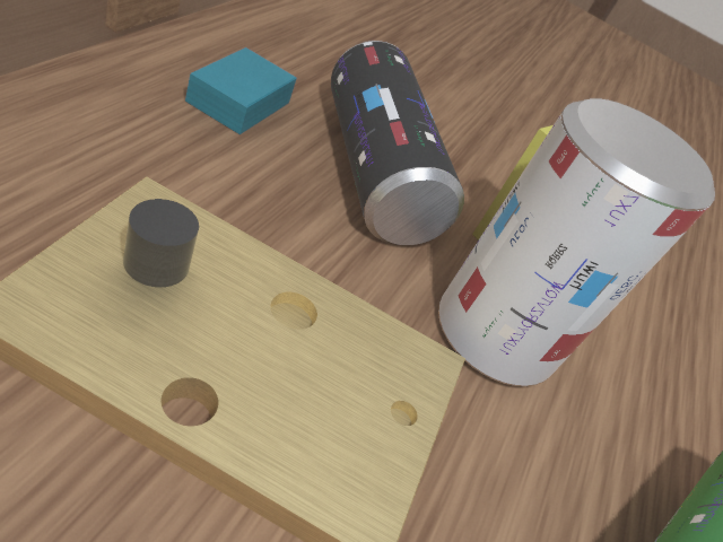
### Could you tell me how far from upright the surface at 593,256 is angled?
~0°

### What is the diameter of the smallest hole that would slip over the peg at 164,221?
~2.6 centimetres

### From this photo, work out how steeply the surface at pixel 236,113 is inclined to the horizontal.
~90°

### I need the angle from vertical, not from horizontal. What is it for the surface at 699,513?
~18°

